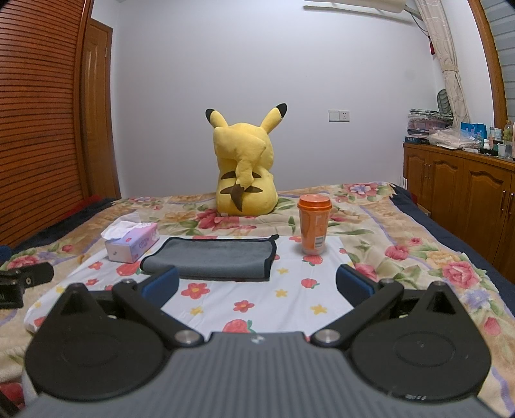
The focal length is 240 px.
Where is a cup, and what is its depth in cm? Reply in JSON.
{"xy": [314, 225], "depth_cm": 54.0}
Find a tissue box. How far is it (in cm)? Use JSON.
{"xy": [134, 244], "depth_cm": 54.6}
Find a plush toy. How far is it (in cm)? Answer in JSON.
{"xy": [246, 174], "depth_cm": 83.7}
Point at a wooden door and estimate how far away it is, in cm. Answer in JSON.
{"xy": [97, 113], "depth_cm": 156.8}
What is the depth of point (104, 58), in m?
1.501
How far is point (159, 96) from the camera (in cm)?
173.1
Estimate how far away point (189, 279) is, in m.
0.482
